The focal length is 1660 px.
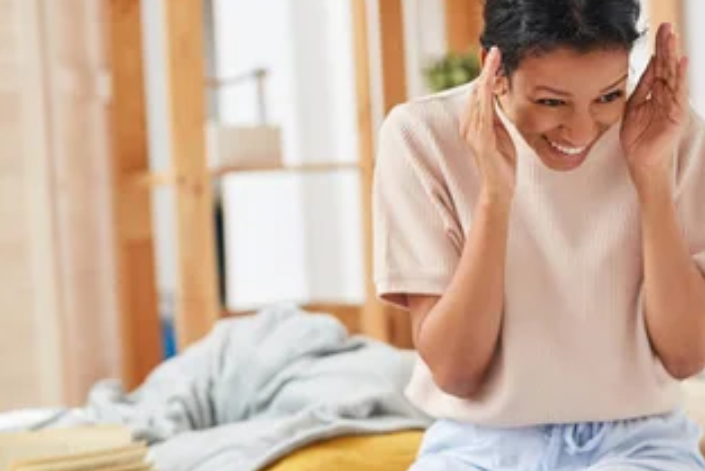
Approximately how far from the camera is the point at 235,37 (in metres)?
5.06

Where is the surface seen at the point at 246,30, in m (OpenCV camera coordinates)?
(-0.31, -0.61, 5.00)

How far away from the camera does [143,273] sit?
4220mm

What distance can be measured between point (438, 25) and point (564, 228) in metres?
2.20

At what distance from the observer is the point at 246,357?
2.86 meters

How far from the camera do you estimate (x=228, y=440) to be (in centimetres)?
253

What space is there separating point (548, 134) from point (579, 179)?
0.34 ft

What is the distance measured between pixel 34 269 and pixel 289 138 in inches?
41.8

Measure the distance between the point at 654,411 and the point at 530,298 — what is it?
0.20 m

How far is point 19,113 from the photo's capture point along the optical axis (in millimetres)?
4110

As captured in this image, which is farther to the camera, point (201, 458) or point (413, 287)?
point (201, 458)

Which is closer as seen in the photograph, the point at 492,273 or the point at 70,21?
the point at 492,273

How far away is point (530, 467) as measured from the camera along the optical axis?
1935mm

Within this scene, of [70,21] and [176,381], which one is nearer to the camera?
[176,381]

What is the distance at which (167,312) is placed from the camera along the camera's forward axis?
5.36 m

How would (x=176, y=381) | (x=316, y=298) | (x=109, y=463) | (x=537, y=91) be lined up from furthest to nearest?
(x=316, y=298) > (x=176, y=381) > (x=109, y=463) > (x=537, y=91)

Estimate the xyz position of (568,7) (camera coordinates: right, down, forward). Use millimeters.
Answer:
(232, -244, 1783)

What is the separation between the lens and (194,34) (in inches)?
150

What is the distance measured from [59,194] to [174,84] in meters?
0.53

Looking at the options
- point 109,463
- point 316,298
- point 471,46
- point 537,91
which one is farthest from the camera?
point 316,298

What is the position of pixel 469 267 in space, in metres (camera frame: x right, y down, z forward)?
(0.13, 0.04, 1.88)

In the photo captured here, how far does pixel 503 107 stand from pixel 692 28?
139 cm

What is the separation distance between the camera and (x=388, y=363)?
8.93 feet
